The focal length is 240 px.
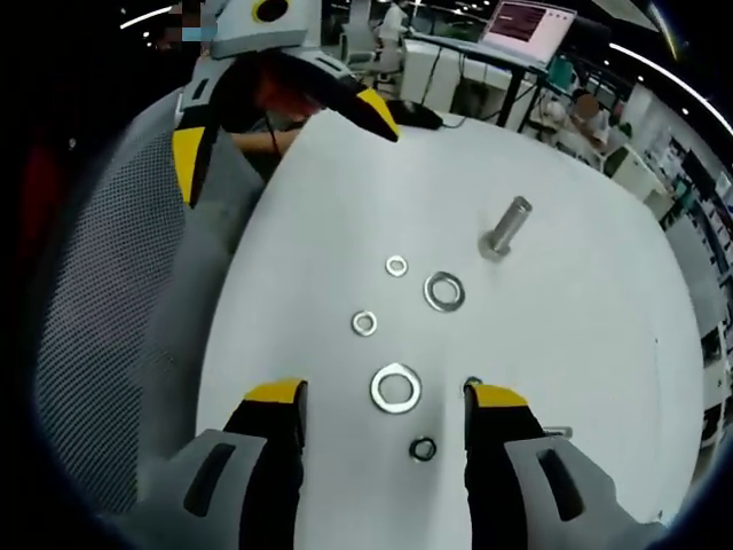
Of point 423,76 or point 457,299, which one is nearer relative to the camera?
point 457,299

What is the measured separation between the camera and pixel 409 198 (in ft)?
0.815

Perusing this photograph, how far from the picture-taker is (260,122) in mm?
692

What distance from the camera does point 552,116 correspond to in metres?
1.221

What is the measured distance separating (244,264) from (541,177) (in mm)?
449

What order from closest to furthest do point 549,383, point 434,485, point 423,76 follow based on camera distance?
1. point 434,485
2. point 549,383
3. point 423,76

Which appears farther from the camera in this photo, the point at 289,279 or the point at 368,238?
the point at 368,238

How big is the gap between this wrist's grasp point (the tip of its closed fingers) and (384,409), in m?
0.034

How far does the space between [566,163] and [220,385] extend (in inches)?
27.51

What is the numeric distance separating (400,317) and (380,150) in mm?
232

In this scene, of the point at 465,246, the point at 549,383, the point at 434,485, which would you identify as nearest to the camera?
the point at 434,485

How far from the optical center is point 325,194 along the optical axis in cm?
24.3

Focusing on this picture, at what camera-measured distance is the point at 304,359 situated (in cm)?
16.1

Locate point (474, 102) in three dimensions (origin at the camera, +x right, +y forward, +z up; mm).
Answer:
(981, 1794, 1763)

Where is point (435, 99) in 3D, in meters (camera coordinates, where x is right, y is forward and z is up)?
(0.452, 1.427, 1.368)

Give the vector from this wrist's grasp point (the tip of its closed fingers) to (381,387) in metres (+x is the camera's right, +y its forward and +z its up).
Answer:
(0.000, 0.030, -0.012)

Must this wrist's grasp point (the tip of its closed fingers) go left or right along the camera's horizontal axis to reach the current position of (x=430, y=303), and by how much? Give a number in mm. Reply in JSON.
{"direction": "right", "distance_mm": 39}

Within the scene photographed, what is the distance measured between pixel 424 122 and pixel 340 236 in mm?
274

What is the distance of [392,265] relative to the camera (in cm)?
20.5

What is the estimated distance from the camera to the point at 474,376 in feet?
0.532

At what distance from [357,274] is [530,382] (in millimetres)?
173

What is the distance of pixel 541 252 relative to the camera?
0.753 feet

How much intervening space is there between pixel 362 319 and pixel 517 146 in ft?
1.479

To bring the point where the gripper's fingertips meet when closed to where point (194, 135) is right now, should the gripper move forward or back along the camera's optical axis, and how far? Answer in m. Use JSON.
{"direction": "back", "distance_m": 0.036}

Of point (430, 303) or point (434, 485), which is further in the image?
point (430, 303)

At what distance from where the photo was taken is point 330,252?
206mm

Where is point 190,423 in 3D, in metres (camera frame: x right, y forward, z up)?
(-0.151, 0.128, -0.117)
